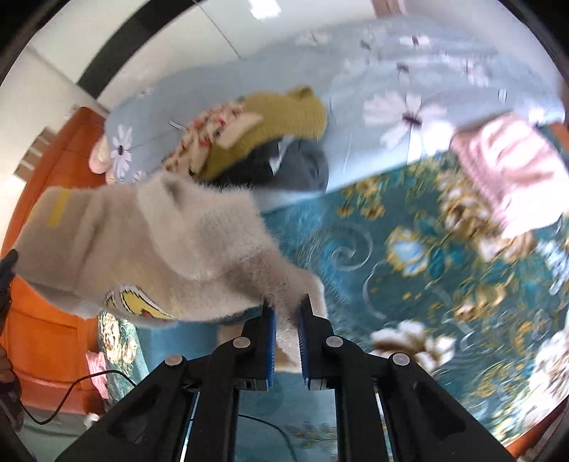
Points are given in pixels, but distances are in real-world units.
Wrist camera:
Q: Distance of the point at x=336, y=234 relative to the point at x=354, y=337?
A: approx. 19cm
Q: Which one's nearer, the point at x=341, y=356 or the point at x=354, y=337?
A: the point at x=341, y=356
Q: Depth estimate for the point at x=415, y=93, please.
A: approx. 36cm
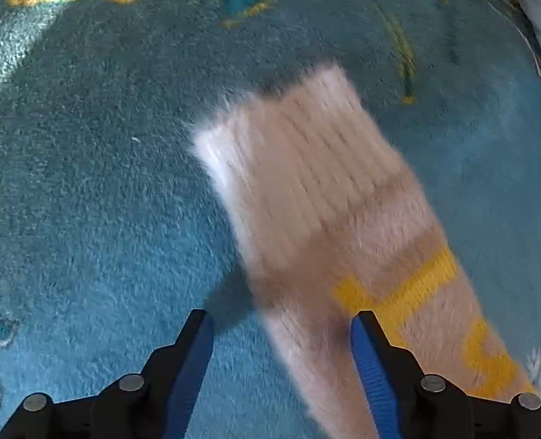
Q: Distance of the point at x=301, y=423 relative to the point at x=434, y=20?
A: approx. 22cm
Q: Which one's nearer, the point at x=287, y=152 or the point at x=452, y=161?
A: the point at x=287, y=152
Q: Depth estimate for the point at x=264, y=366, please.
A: approx. 12cm
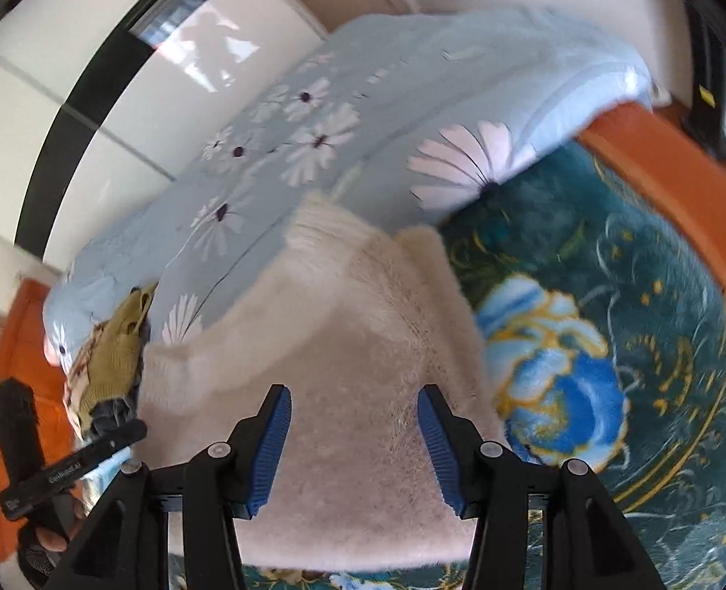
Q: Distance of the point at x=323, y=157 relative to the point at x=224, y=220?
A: approx. 22cm
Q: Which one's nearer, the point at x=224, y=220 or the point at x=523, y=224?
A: the point at x=523, y=224
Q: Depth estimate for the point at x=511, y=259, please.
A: approx. 23cm
